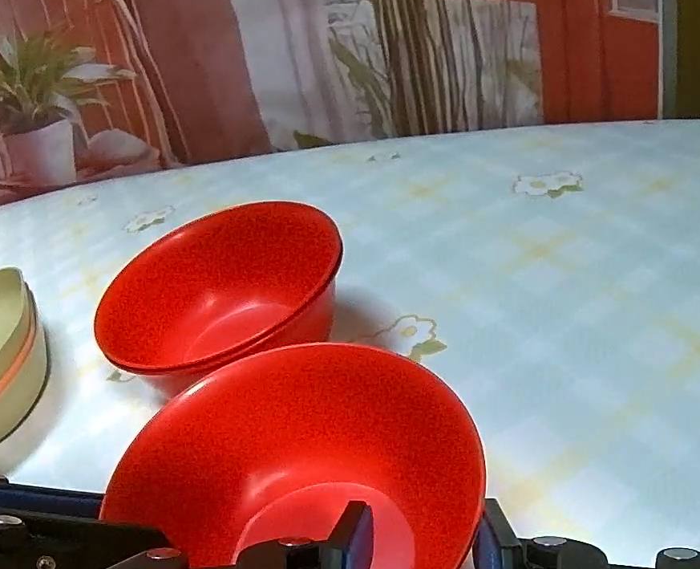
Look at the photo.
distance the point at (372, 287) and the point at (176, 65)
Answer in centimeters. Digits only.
42.9
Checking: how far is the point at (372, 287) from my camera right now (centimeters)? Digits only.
31.9
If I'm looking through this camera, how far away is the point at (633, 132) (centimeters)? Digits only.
42.7
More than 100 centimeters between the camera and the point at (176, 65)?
no
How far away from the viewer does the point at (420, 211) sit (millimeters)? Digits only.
377
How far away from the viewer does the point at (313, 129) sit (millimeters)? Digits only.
613
